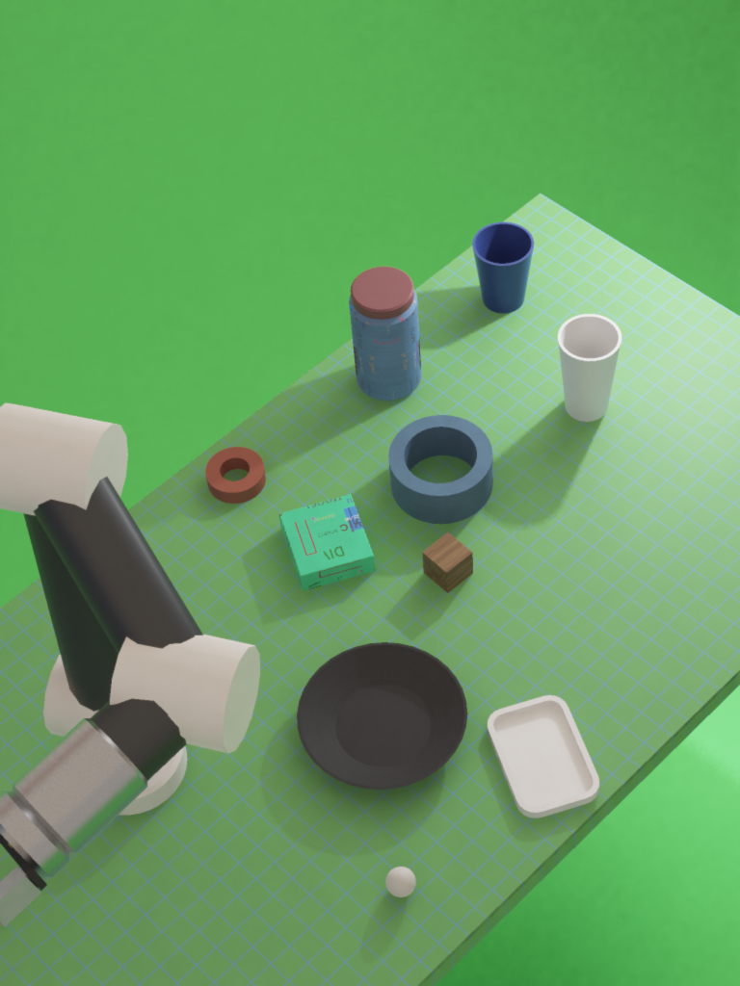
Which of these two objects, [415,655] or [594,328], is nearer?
[415,655]

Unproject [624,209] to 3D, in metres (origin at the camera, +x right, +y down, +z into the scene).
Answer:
(0.426, -0.475, 3.159)

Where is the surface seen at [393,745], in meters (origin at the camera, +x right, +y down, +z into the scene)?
(0.023, 0.241, 1.803)

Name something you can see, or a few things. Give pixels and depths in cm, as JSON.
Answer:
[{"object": "cube", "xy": [447, 562], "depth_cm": 189.2}]

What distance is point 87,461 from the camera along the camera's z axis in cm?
143.5

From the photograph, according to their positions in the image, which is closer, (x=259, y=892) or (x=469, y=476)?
(x=259, y=892)

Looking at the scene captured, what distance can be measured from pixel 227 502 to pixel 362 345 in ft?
0.722

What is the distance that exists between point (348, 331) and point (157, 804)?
4.515ft

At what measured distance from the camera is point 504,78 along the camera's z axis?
3382 millimetres

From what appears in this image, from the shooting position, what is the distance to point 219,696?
139.9cm

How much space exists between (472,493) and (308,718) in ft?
0.991

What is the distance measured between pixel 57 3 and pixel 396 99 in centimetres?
72.0

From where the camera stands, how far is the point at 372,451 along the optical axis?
2033mm

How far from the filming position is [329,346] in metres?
3.009

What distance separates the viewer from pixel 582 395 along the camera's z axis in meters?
2.001

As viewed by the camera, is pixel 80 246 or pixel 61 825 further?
pixel 80 246

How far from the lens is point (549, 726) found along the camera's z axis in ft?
5.927

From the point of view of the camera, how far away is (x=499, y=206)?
3181 mm
